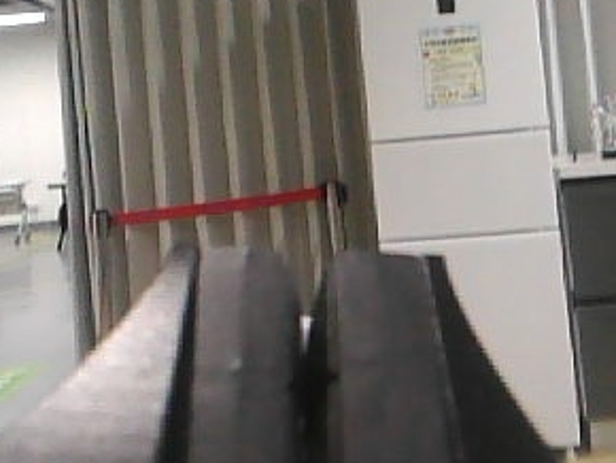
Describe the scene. Dark gripper fingers fill the lower part of an indoor view. Behind them is a pleated grey-beige partition with a red strap across it, next to a tall white cabinet or refrigerator with a paper label. On the left, part of a room with a shiny grey floor and a ceiling light is visible.
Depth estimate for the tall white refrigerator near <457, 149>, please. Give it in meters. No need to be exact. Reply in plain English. Somewhere near 3.2m.
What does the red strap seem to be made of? It looks like it is made of woven fabric.
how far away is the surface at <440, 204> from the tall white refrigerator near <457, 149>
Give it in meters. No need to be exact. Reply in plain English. I'd say 0.2m.
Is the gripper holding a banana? No, there is no banana in the gripper.
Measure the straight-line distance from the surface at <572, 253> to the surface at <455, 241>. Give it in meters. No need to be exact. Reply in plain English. My estimate is 0.4m.
